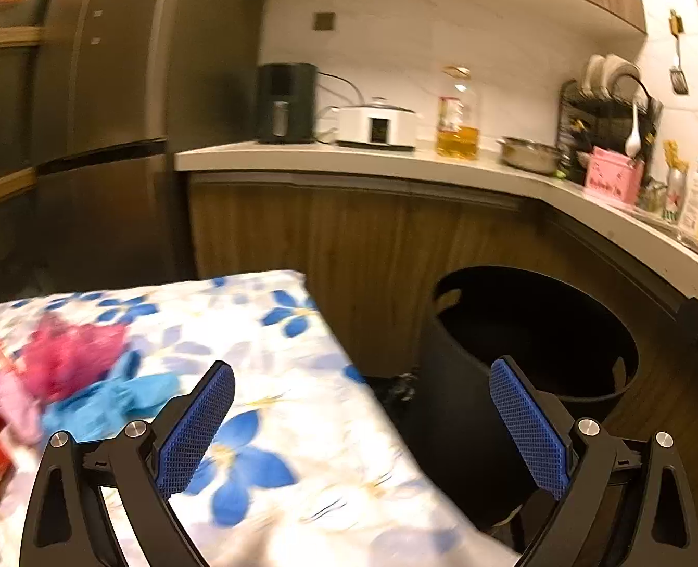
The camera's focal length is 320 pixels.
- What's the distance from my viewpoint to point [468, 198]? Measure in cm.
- ~72.7 cm.
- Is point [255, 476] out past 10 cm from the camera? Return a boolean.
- True
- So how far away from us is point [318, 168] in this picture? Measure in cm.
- ~72.2 cm.
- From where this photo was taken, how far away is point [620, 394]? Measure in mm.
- ~158 mm.
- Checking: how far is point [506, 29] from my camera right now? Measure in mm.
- ~883 mm.
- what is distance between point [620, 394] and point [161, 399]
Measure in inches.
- ~13.7 in.
